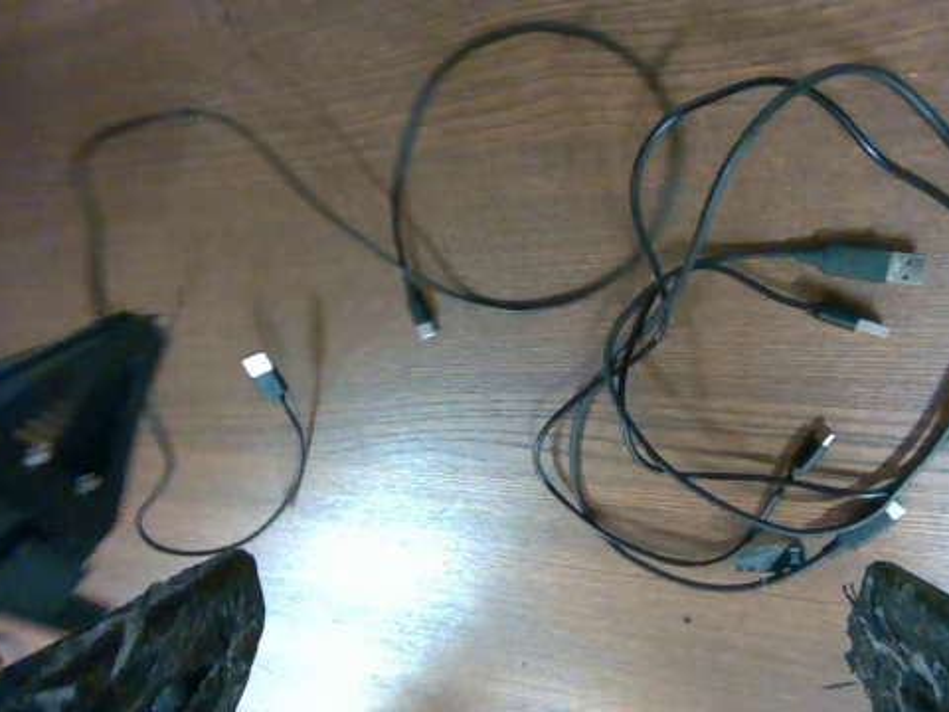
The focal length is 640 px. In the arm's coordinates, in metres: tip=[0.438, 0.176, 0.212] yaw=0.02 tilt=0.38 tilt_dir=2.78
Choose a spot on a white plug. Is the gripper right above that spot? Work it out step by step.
White plug: at (259, 370)
Where the gripper would land: (732, 302)
Offset right in the picture ≈ -0.284 m
Offset up in the picture ≈ -0.065 m
Picture right, in the arm's axes = (cos(yaw), sin(yaw)) = (cos(0.02), sin(0.02)) = (1.000, 0.020)
Picture up, in the arm's axes = (-sin(yaw), cos(yaw)) = (-0.020, 1.000)
Move = offset right × picture right + offset up × picture up = -0.284 × (1.000, 0.020) + (-0.065) × (-0.020, 1.000) = (-0.283, -0.071) m
Target = tip + move = (0.438, 0.176) + (-0.283, -0.071) = (0.155, 0.105) m
Distance to move = √((-0.283)² + (-0.071)²) = 0.292 m
Lined up (within 0.02 m)? 0.292 ≥ 0.02, so no
